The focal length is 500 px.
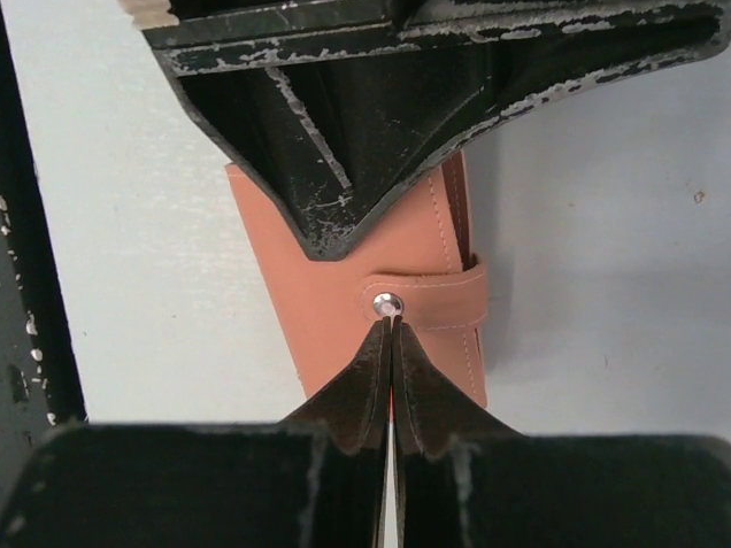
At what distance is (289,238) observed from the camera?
6.44 inches

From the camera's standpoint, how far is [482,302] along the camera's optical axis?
0.162m

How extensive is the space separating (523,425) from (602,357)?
1.81 inches

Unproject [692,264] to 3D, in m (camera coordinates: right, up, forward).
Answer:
(0.126, 0.004, 0.182)

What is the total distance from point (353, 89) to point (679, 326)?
166 mm

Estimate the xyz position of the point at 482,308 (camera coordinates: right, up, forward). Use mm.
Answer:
(39, -11, 162)

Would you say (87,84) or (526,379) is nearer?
(87,84)

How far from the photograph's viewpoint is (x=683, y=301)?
188mm

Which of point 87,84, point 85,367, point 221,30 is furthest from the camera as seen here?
point 85,367

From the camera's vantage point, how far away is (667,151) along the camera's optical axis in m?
0.169

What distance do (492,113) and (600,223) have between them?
0.358 ft

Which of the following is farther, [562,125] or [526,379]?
[526,379]

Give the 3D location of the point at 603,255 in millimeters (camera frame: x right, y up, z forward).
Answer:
(92, 7, 184)

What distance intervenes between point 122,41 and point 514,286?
166mm

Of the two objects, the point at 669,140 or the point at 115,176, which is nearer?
the point at 669,140

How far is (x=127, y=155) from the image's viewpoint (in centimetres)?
18.8

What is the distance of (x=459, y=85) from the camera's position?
0.099m

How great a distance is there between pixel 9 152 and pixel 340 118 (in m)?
0.148

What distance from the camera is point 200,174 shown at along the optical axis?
188 millimetres

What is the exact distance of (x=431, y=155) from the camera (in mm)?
109

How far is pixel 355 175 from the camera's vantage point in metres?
0.127

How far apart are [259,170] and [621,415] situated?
0.184 meters

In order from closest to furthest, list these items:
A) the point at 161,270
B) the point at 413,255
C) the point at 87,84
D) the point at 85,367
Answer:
the point at 413,255, the point at 87,84, the point at 161,270, the point at 85,367
